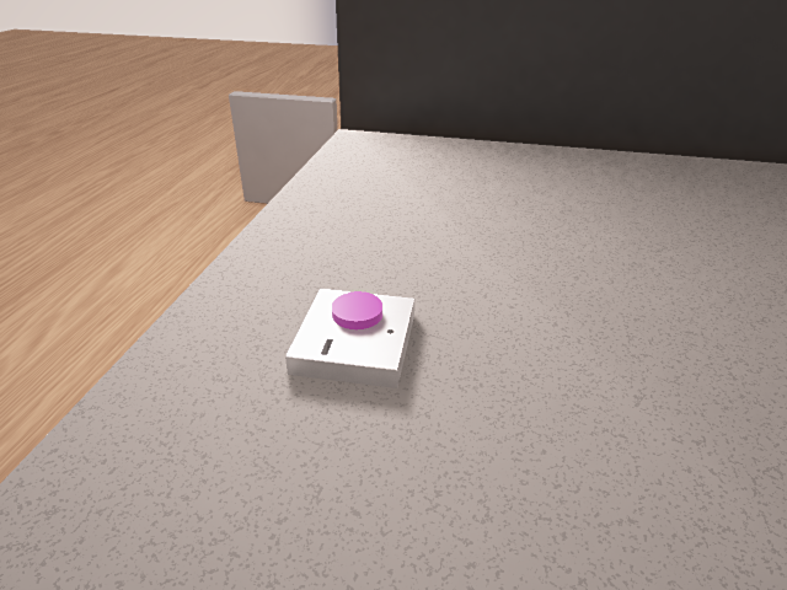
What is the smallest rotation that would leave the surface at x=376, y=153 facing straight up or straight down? Roughly 0°.
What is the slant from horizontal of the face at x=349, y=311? Roughly 0°.
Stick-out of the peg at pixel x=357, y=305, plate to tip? Roughly 0.7 cm.
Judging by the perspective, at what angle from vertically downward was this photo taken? Roughly 56°.
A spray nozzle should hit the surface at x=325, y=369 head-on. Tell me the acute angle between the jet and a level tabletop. Roughly 0°.
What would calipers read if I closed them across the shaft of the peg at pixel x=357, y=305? Roughly 3.6 cm.
